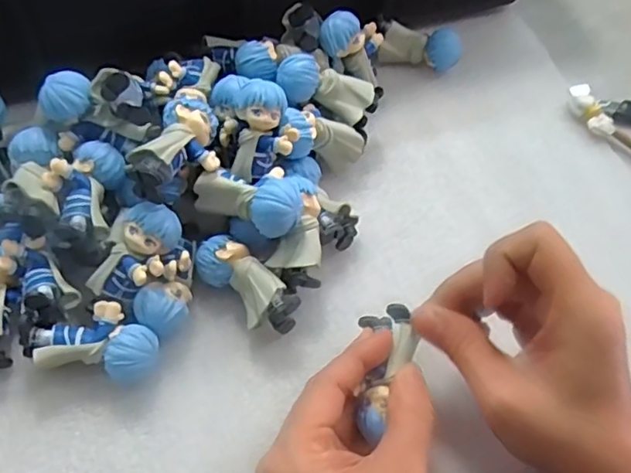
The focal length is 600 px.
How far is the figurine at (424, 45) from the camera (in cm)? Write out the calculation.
Edge pixels: (382, 42), (462, 52)
Real size ≈ 5.7 cm
Apparent size = sqrt((462 - 382)^2 + (52 - 42)^2) = 81 px
Depth = focal length * real size / apparent size = 600 * 5.7 / 81 = 42.2 cm
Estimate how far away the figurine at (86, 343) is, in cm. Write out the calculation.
Edge pixels: (30, 329), (158, 352)
Real size ≈ 6.4 cm
Apparent size = sqrt((158 - 30)^2 + (352 - 329)^2) = 130 px
Depth = focal length * real size / apparent size = 600 * 6.4 / 130 = 29.5 cm
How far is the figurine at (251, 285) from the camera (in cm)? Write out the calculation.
Edge pixels: (201, 242), (292, 329)
Real size ≈ 6.5 cm
Apparent size = sqrt((292 - 201)^2 + (329 - 242)^2) = 126 px
Depth = focal length * real size / apparent size = 600 * 6.5 / 126 = 31.0 cm
